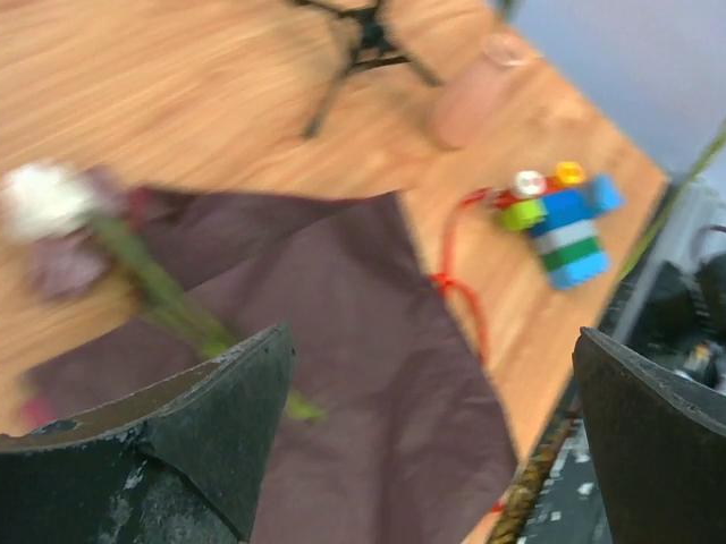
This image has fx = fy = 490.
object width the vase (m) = 0.053
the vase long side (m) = 0.133
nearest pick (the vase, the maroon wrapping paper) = maroon wrapping paper
